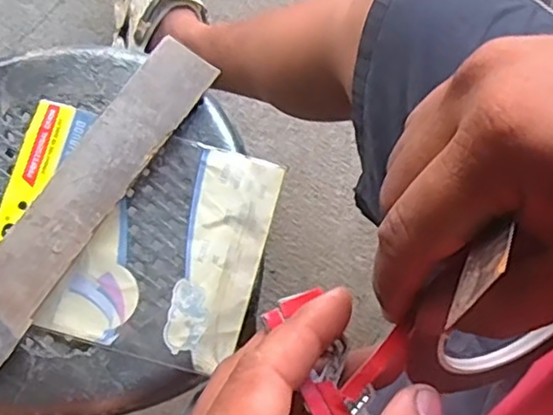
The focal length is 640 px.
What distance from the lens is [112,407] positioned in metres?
0.50

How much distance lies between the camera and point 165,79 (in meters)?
0.53

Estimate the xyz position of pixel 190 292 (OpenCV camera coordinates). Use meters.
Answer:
(-0.070, 0.069, 0.512)

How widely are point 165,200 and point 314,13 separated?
23.6cm

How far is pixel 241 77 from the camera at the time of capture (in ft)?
2.50

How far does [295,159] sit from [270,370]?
2.547 ft

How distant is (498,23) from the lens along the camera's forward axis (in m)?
0.49

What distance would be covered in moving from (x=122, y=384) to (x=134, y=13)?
0.58 metres

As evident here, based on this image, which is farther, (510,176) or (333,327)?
(333,327)

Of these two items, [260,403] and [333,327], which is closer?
[260,403]

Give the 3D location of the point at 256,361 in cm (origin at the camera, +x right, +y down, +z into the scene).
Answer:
(-0.7, 5.2, 21.6)

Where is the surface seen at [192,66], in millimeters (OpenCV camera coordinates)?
(-71, -117, 528)

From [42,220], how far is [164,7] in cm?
47.5

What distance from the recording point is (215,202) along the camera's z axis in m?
0.53

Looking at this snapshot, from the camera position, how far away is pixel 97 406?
496 mm

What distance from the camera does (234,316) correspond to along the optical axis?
0.51m

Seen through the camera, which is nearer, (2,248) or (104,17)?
(2,248)

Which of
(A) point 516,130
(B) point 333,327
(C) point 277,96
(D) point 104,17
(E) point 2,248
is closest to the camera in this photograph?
(A) point 516,130

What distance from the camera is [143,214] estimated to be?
20.68 inches

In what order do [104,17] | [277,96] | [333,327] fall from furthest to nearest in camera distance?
1. [104,17]
2. [277,96]
3. [333,327]

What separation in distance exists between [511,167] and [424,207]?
0.03 m

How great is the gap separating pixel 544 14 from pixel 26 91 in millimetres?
425

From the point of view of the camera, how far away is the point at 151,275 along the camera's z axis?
51.6cm
